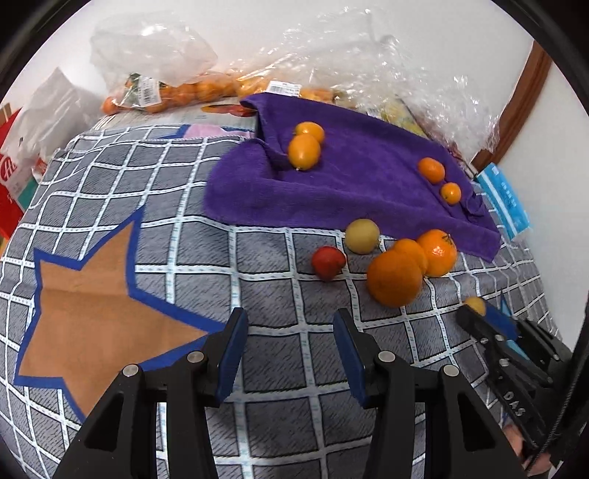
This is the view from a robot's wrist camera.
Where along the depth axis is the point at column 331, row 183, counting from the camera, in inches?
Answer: The z-distance from the camera to the point at column 331, row 183 is 8.3 in.
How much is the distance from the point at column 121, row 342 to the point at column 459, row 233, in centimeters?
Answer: Between the point at column 121, row 342 and the point at column 459, row 233, the distance is 30.5 cm.
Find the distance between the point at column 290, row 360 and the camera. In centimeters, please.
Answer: Along the camera's viewing axis, the point at column 290, row 360 is 12.0 cm out.
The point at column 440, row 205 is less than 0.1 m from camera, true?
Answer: nope
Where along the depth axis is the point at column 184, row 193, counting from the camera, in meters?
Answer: From where the picture was taken, the point at column 184, row 193 is about 0.165 m away.
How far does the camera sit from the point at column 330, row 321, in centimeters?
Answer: The distance between the lens and the point at column 330, row 321 is 14.1 cm.
